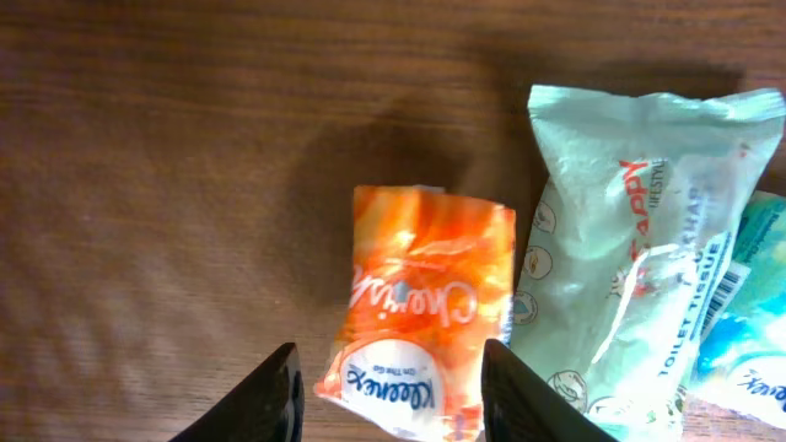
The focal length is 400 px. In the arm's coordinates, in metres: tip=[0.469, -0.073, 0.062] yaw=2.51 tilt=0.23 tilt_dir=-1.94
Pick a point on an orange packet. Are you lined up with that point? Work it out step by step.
Orange packet: pixel (432, 281)
Spot straight below the gripper: (393, 337)
Offset right in the image ≈ 0.010 m
Offset up in the image ≈ 0.013 m
Image right, in the arm's axes = (cos(yaw), sin(yaw)) = (cos(2.51), sin(2.51)) = (-0.807, 0.590)
Image up, in the arm's axes = (-sin(yaw), cos(yaw)) = (-0.590, -0.807)
Move = offset right * image right + offset up * image up = 0.010 * (-0.807, 0.590) + 0.013 * (-0.590, -0.807) = (-0.016, -0.005) m
Goal = tip + move = (0.469, -0.073) + (-0.016, -0.005) = (0.453, -0.078) m
Distance to move = sqrt((-0.016)^2 + (-0.005)^2) = 0.017 m
Lined up (within 0.02 m)? 0.017 < 0.02, so yes
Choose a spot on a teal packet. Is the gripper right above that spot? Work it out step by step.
Teal packet: pixel (656, 157)
Spot straight below the gripper: (393, 337)
Offset right in the image ≈ 0.071 m
Offset up in the image ≈ 0.047 m
Image right, in the arm's axes = (cos(yaw), sin(yaw)) = (cos(2.51), sin(2.51)) = (-0.807, 0.590)
Image up, in the arm's axes = (-sin(yaw), cos(yaw)) = (-0.590, -0.807)
Move = offset right * image right + offset up * image up = 0.071 * (-0.807, 0.590) + 0.047 * (-0.590, -0.807) = (-0.085, 0.004) m
Goal = tip + move = (0.469, -0.073) + (-0.085, 0.004) = (0.384, -0.069) m
Distance to move = sqrt((-0.085)^2 + 0.004^2) = 0.085 m
Lined up (within 0.02 m)? 0.085 >= 0.02, so no
